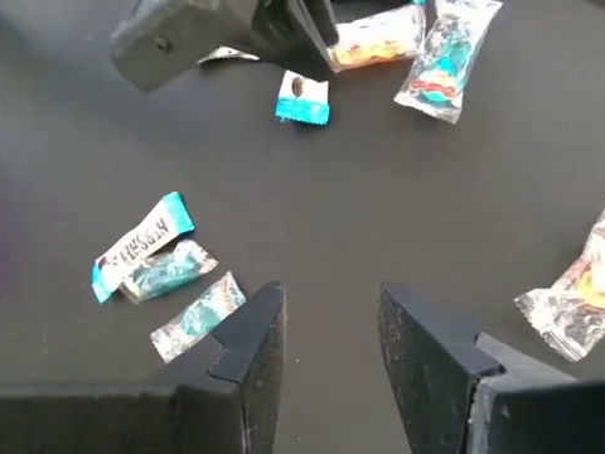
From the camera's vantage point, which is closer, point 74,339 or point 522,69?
point 522,69

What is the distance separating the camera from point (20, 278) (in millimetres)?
350

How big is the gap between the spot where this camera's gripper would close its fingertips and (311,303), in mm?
145

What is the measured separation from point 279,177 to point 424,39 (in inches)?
4.92

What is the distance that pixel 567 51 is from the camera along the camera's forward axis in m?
0.22

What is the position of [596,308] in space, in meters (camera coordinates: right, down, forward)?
(0.140, 0.039, 0.193)

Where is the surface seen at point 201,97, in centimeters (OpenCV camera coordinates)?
(-7.8, -10.0, 31.2)

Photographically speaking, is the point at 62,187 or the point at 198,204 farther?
the point at 62,187

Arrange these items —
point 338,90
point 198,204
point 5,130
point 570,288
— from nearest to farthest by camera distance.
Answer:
1. point 570,288
2. point 338,90
3. point 198,204
4. point 5,130

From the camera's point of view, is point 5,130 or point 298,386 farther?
point 5,130

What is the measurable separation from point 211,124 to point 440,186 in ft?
0.56

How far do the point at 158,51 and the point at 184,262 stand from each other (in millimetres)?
172

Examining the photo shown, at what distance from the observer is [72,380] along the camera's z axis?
30.9cm

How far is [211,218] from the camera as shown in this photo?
11.38 inches

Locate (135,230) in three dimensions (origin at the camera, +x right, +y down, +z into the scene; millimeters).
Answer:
(-125, 2, 303)

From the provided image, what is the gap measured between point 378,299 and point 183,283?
137mm

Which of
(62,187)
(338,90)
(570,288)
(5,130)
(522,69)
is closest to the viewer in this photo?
(570,288)

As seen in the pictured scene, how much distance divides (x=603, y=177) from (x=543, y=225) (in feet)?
0.12

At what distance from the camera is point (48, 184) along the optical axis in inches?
14.13

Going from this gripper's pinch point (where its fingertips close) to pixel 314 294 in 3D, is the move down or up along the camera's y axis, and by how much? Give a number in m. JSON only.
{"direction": "down", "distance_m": 0.023}

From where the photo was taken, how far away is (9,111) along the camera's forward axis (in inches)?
15.69

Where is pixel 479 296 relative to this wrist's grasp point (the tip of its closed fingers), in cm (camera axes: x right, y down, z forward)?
(8.5, 1.9, 10.8)

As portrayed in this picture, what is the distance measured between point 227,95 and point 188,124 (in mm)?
38

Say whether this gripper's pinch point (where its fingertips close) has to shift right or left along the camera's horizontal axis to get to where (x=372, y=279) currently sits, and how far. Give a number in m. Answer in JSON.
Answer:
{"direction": "right", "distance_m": 0.032}

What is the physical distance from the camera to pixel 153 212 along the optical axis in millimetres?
301

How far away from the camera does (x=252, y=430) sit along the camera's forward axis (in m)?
0.06

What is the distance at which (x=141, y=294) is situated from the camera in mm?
286
